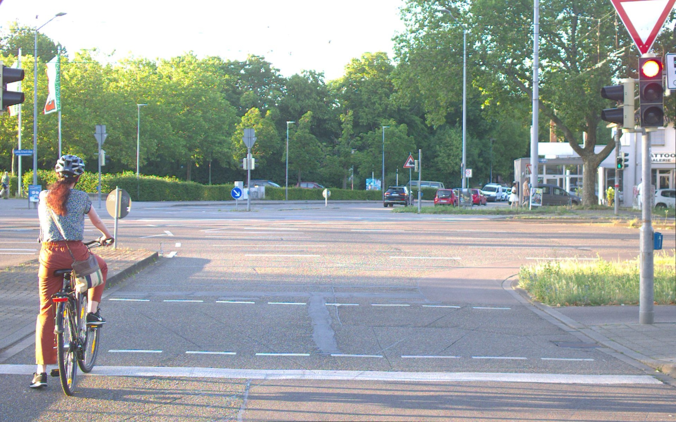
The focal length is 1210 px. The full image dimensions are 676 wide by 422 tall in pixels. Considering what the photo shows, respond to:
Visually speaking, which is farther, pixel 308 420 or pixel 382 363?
pixel 382 363

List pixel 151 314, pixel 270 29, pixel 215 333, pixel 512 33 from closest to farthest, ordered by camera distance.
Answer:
pixel 215 333, pixel 151 314, pixel 270 29, pixel 512 33

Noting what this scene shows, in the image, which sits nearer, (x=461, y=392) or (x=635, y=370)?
(x=461, y=392)

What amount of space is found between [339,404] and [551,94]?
222 feet

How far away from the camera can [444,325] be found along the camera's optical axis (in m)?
14.2

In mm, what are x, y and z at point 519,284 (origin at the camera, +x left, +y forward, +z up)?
(-3034, 19962, -1281)

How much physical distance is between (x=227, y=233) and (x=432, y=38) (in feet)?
133

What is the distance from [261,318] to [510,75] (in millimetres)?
51027

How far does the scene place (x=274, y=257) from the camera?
24.5 metres

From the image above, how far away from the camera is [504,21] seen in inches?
2535

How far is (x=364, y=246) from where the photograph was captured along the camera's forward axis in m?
28.1

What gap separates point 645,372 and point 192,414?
4.60m

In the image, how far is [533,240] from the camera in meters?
30.9

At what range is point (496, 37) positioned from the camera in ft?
210

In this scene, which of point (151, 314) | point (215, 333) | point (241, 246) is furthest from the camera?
point (241, 246)

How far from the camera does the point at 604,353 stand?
12.3 metres

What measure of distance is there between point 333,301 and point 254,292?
5.23 feet

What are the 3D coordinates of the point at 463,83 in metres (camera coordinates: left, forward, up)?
(-7.08, 66.62, 6.79)

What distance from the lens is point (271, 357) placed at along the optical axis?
11.4m

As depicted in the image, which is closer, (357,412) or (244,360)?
(357,412)

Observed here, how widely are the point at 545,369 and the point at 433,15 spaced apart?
193 feet

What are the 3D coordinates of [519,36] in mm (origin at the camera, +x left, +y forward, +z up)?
(-9651, 63190, 8851)

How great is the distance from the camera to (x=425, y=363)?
11.1m
